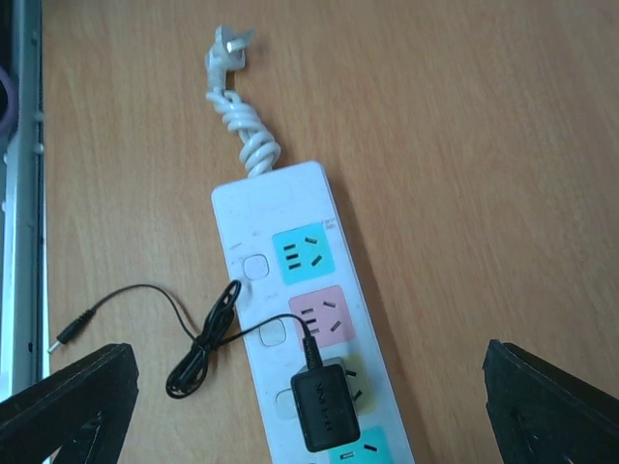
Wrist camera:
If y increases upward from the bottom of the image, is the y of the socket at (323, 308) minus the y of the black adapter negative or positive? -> Positive
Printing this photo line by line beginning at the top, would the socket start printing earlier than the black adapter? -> Yes
